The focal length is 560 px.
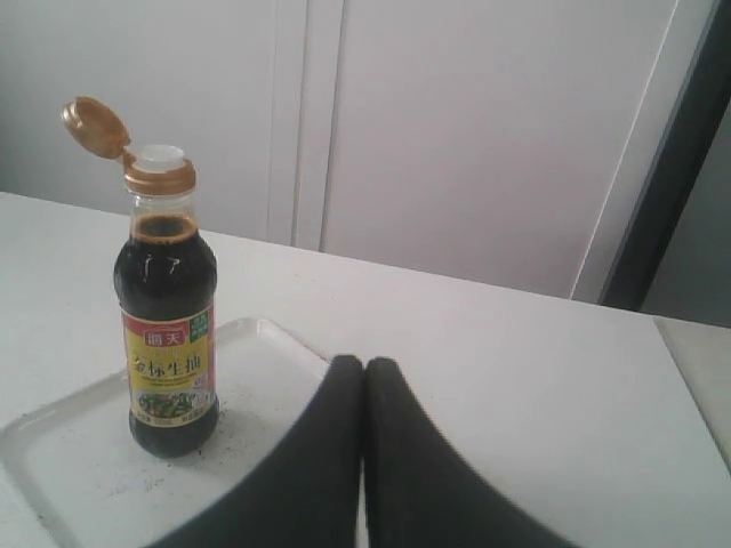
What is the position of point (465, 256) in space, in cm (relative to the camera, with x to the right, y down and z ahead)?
(20.9, 1.4, 115.9)

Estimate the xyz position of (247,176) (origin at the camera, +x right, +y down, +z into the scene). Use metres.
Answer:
(-0.249, -0.157, 1.201)

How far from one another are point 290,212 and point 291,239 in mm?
66

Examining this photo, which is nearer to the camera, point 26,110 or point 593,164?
point 593,164

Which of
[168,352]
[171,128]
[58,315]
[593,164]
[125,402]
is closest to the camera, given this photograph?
[168,352]

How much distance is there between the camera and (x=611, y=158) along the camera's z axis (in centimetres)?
100.9

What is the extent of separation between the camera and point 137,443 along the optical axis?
0.440 meters

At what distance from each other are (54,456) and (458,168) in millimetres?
836

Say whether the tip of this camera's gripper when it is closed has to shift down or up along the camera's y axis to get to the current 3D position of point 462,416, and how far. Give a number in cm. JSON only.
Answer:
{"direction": "down", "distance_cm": 11.9}

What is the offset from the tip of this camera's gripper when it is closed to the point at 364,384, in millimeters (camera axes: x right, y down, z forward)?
(1, -8, -19)

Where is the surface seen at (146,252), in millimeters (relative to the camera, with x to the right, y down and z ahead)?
(-135, 2, 352)

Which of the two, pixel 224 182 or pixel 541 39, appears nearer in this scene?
pixel 541 39

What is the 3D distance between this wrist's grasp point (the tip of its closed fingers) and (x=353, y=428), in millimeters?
33

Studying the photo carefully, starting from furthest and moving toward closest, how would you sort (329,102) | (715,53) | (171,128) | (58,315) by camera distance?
(171,128) → (329,102) → (715,53) → (58,315)

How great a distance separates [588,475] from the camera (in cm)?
47.0

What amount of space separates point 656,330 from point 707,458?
0.658ft

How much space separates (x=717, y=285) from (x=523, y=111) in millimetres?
460

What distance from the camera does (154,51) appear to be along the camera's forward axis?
112.0 cm

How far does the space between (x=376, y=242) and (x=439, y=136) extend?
0.266 metres

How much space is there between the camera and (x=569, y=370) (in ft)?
1.934

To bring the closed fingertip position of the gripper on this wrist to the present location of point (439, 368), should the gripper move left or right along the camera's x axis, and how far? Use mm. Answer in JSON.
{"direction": "right", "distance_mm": 76}

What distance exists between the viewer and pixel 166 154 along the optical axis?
1.143ft

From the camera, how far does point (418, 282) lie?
2.320 feet

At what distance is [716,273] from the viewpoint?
995 mm

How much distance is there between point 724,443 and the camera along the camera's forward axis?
52.7 centimetres

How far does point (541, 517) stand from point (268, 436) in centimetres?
22.0
